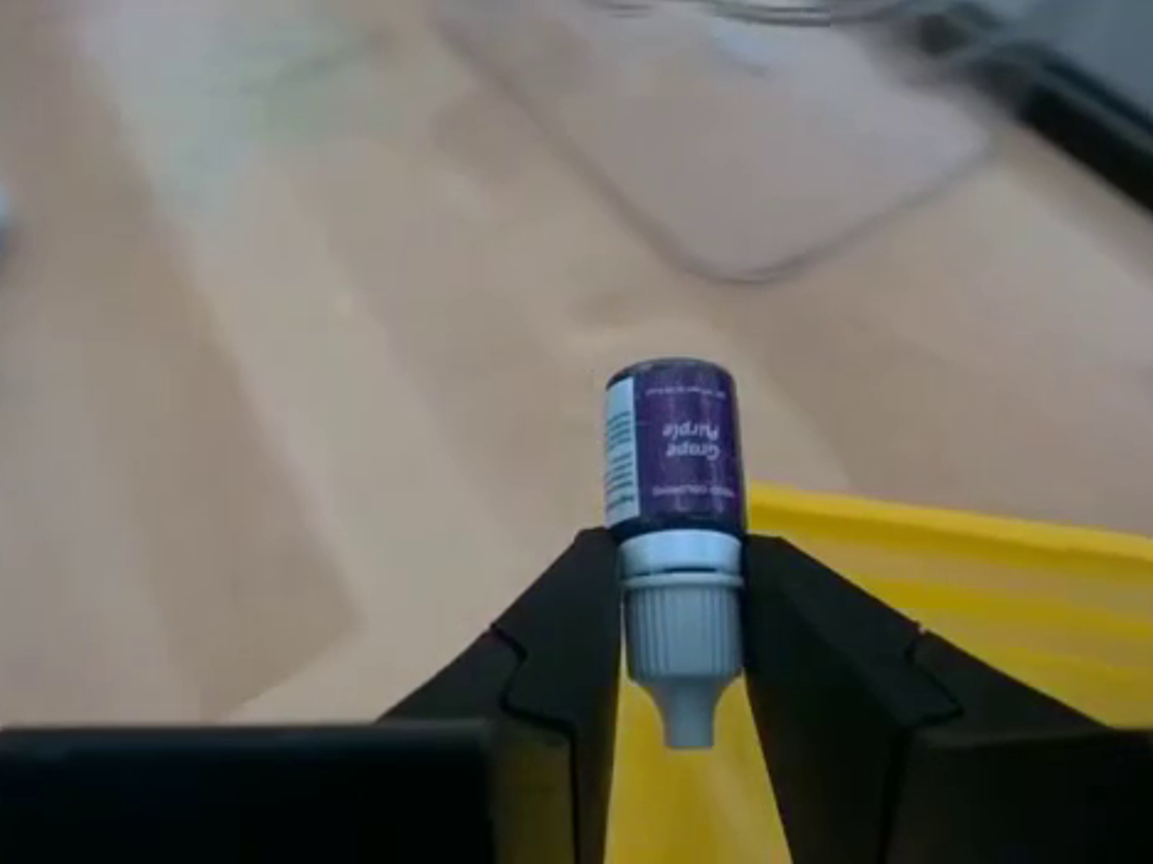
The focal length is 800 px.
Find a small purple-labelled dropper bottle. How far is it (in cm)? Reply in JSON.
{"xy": [671, 508], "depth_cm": 9.6}
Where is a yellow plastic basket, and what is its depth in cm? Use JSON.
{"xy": [1087, 631], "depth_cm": 18.0}
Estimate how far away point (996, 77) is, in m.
0.309
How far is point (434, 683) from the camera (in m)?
0.065
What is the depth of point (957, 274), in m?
0.273
